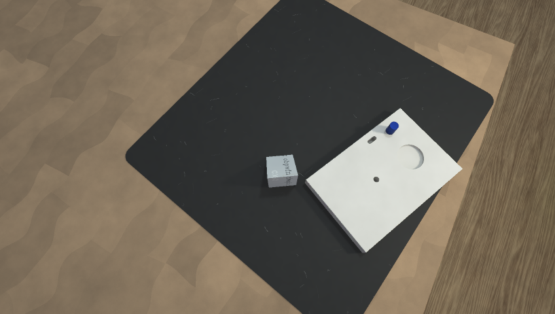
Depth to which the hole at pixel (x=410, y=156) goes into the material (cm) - 0.5 cm
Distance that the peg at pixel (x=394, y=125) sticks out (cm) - 2.1 cm
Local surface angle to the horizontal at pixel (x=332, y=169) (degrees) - 0 deg
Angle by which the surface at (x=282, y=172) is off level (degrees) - 47 deg
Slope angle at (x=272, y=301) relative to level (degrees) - 0 deg
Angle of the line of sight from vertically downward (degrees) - 19 deg
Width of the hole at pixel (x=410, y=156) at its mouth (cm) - 4.2 cm
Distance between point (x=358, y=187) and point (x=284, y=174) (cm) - 12.0 cm
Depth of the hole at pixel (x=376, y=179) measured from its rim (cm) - 1.4 cm
